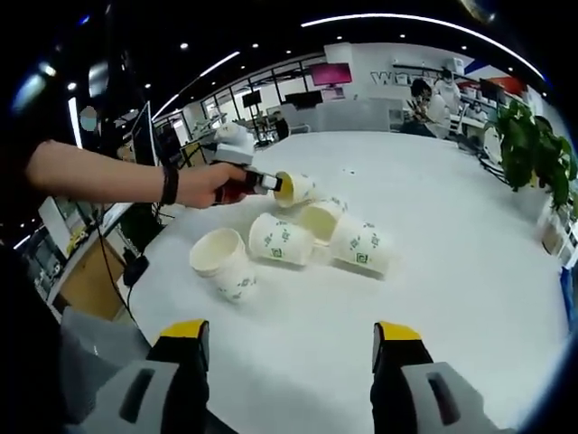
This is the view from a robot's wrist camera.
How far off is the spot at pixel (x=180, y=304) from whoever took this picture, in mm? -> Roughly 273 mm
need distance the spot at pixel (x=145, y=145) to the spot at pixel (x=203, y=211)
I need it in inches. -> Roughly 11.5 in
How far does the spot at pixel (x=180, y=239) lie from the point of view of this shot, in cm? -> Roughly 44.0 cm
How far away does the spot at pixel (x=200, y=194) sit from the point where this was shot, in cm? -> Roughly 28.3 cm
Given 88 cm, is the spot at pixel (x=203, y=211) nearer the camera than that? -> Yes
